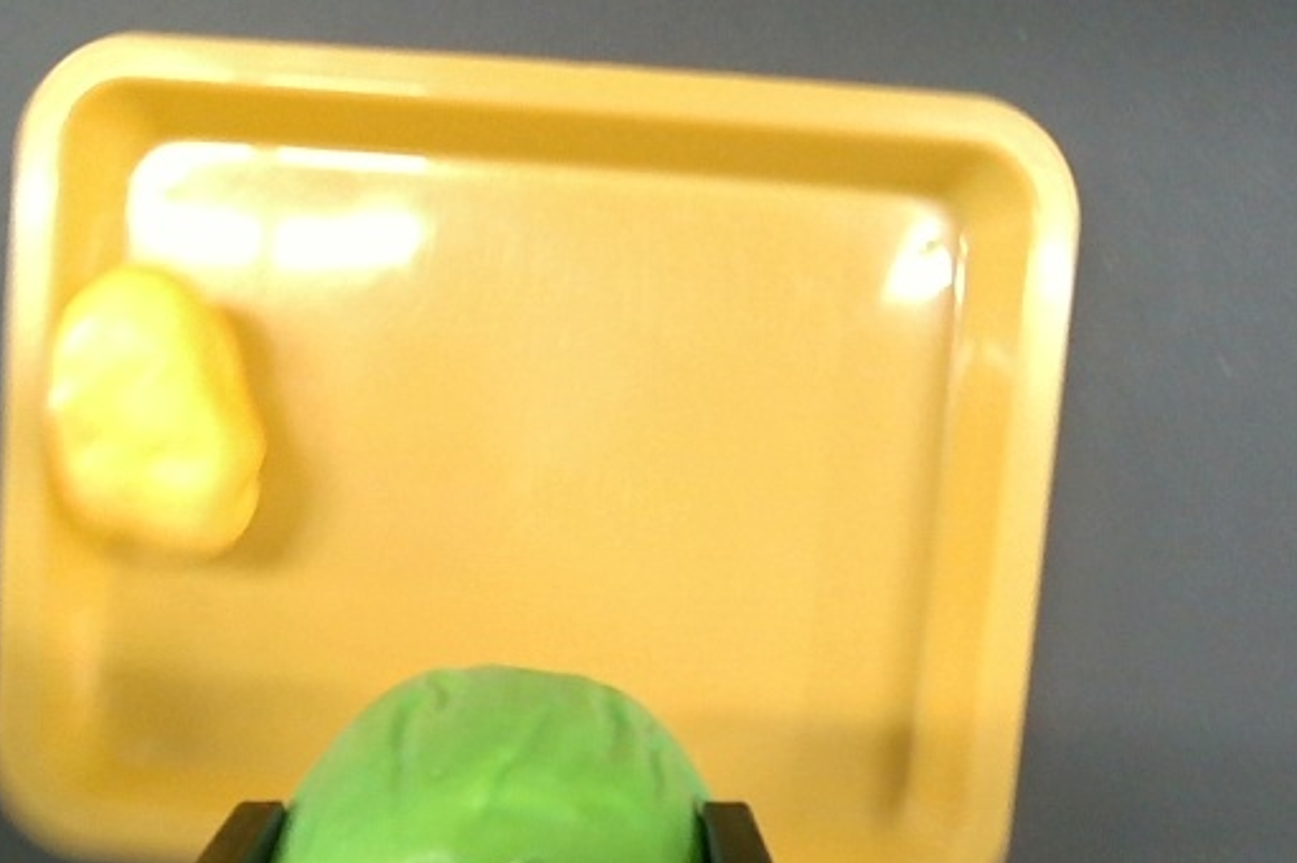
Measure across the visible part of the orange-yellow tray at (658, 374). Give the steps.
Actual size ≈ 32.3 cm
Edge pixels: (3, 430), (1044, 523)
Size in the image = √((1044 - 3)² + (523 - 430)²) = 1045 px
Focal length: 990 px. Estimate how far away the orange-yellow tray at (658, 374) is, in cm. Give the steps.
Distance = focal length × actual size / size in the image = 990 × 32.3 / 1045 = 30.6 cm
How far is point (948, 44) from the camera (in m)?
0.323
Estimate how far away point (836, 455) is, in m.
0.331
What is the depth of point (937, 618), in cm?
32.9
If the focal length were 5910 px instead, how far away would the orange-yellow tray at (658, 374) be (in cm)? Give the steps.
Distance = focal length × actual size / size in the image = 5910 × 32.3 / 1045 = 182.7 cm
